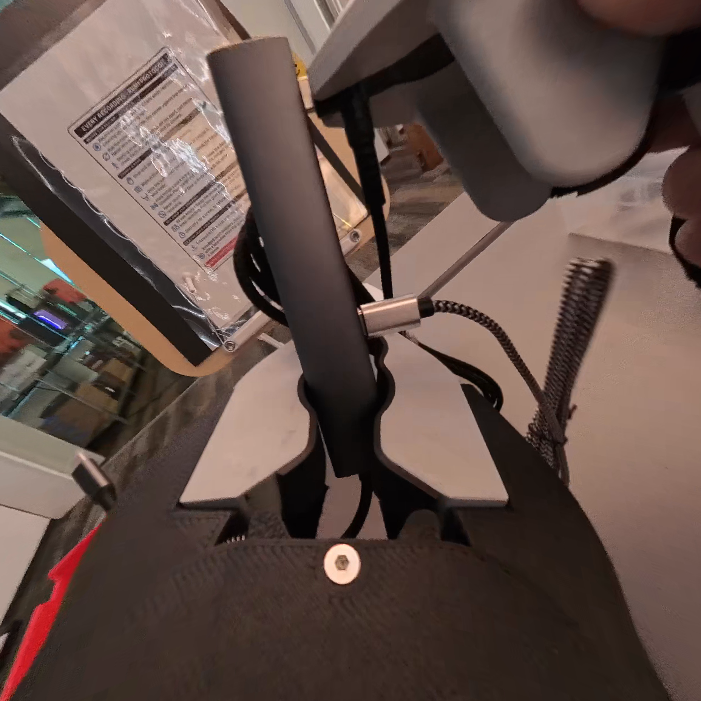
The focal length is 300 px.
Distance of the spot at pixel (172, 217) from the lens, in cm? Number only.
33.1
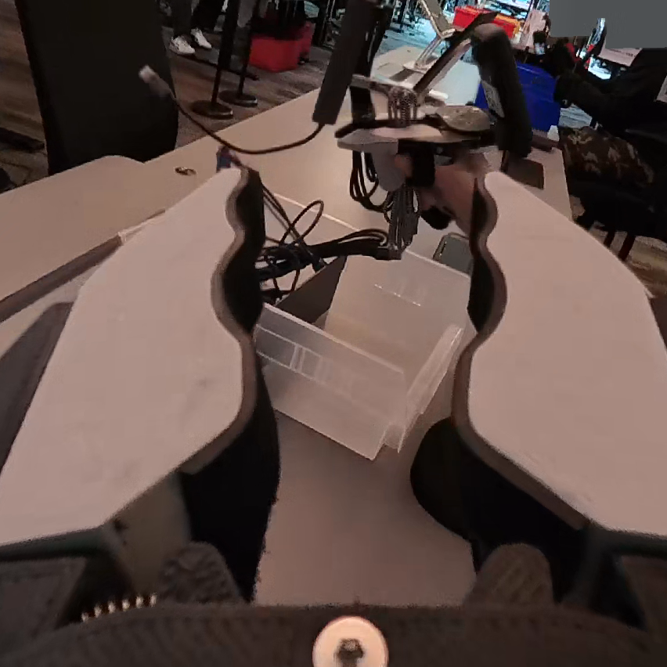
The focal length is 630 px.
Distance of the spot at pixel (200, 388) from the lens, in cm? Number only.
8.1
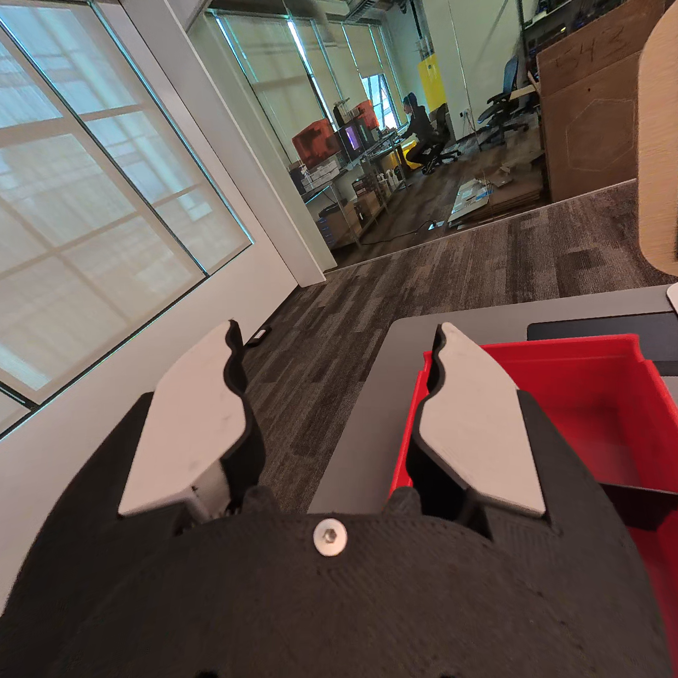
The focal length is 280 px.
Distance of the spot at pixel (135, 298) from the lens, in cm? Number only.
226.6
